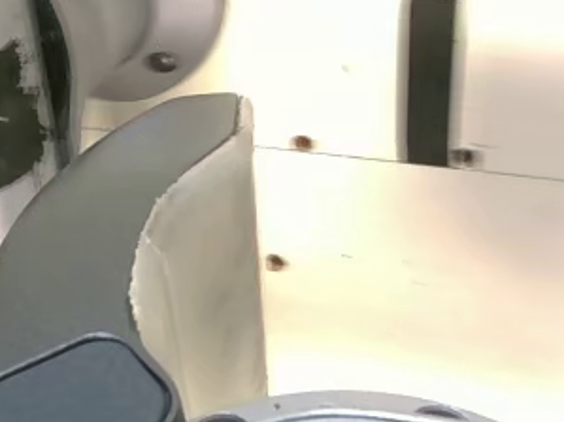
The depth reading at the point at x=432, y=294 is 327 mm.
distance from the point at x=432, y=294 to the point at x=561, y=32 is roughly 128 mm
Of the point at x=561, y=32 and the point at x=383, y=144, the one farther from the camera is the point at x=383, y=144.
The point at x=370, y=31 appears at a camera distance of 266 mm.
